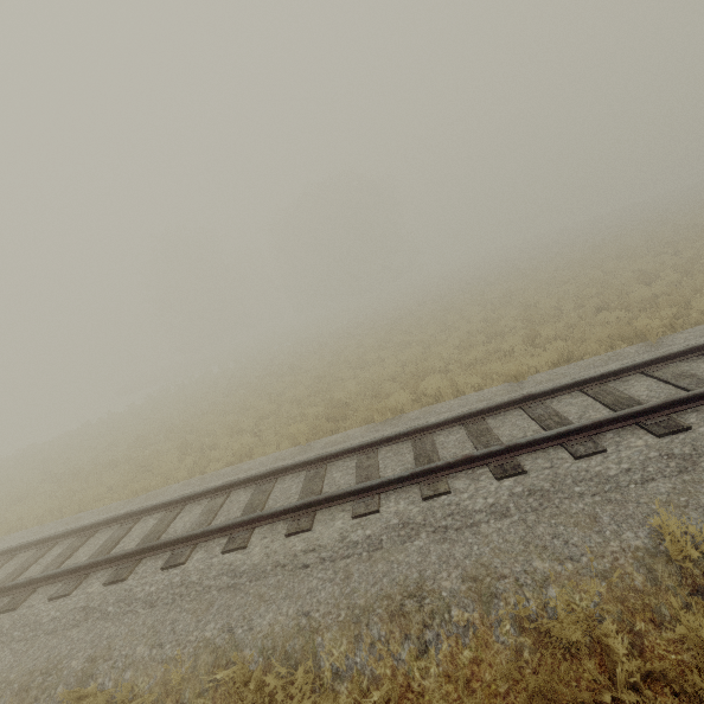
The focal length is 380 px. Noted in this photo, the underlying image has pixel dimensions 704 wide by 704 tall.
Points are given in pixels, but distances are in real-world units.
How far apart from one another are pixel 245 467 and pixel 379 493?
4649 millimetres

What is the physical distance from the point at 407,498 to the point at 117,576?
4.94 metres

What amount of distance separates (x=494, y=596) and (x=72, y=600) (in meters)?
6.53

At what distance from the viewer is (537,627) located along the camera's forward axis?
12.5 feet

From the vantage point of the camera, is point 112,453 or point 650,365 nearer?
point 650,365

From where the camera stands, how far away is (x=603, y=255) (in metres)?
22.3

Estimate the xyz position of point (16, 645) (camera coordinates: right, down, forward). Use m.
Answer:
(-5.12, 4.46, 5.74)

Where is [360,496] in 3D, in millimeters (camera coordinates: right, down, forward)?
(130, 2280, 6075)

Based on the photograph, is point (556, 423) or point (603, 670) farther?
point (556, 423)

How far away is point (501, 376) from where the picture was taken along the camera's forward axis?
9992mm

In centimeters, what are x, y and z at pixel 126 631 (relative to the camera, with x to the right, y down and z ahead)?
(-313, 385, 524)

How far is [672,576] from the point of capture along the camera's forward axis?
373 centimetres

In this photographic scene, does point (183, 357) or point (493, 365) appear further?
point (183, 357)

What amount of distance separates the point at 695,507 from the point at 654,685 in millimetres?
1827

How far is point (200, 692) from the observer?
14.0 ft

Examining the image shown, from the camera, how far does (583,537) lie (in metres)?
4.27

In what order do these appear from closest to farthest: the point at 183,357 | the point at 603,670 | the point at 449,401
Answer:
1. the point at 603,670
2. the point at 449,401
3. the point at 183,357

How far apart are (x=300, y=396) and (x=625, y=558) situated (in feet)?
38.4

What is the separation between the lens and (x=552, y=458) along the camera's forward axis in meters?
5.52

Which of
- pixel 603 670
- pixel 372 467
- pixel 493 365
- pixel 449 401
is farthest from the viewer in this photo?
pixel 493 365

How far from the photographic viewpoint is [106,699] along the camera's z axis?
160 inches

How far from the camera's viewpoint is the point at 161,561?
20.8 ft
